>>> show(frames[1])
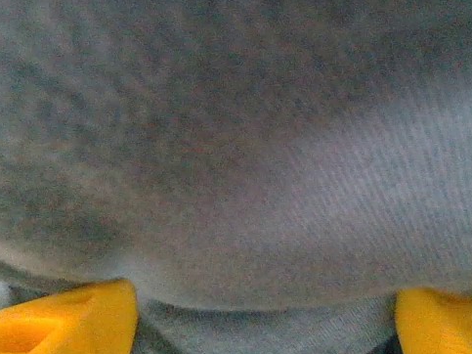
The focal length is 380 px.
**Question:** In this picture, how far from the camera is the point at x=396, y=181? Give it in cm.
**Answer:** It's 6.0 centimetres away.

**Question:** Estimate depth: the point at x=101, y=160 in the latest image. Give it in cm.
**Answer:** Looks like 6.2 centimetres.

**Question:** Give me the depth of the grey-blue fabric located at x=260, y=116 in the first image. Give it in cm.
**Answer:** Its depth is about 5.6 centimetres.

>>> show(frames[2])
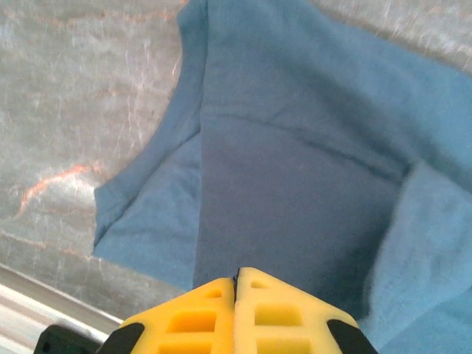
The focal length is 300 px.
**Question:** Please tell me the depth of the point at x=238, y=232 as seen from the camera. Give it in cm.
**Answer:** Depth: 23.9 centimetres.

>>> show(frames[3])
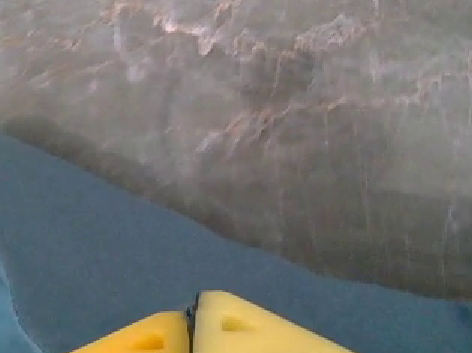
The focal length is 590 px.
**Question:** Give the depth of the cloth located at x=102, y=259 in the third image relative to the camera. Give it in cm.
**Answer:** The cloth located at x=102, y=259 in the third image sits about 18.7 centimetres away.

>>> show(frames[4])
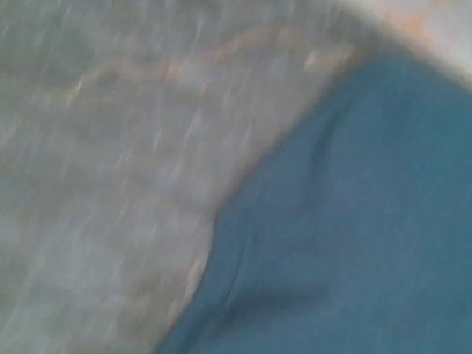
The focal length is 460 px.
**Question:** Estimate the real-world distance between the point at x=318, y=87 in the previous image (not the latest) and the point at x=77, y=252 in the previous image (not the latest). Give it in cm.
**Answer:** About 9.3 centimetres apart.

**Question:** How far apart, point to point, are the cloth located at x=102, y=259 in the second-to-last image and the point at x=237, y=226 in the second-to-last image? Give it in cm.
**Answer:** About 4.5 centimetres apart.

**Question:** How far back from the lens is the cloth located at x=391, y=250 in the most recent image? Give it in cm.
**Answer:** Maybe 29.5 centimetres.

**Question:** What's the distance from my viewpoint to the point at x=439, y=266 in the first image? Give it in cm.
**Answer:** 6.6 centimetres, roughly.

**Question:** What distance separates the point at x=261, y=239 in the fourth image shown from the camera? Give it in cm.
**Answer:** About 28.3 centimetres from the camera.

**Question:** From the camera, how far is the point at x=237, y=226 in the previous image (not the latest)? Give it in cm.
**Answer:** Looks like 19.6 centimetres.

